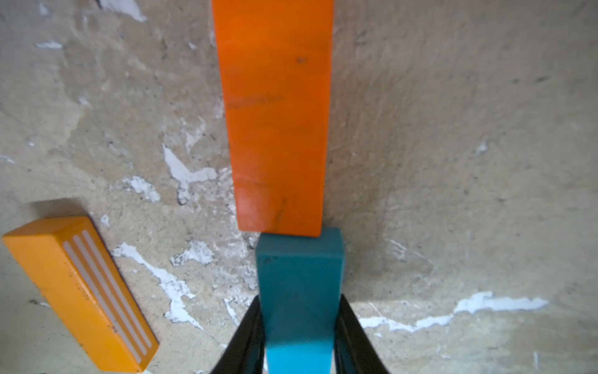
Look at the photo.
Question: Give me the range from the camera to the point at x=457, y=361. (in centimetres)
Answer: 10.8 cm.

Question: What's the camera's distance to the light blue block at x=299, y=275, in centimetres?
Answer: 7.1 cm.

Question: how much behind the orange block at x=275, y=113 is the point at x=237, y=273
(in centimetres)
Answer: 4.2 cm.

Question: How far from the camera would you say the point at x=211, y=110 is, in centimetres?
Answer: 7.3 cm.

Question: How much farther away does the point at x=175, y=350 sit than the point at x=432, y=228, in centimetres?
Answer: 4.7 cm.

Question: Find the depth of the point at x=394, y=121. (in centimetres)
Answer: 6.8 cm.

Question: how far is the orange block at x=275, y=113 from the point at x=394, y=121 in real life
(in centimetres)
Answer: 3.9 cm.

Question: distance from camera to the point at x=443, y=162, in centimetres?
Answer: 7.2 cm.

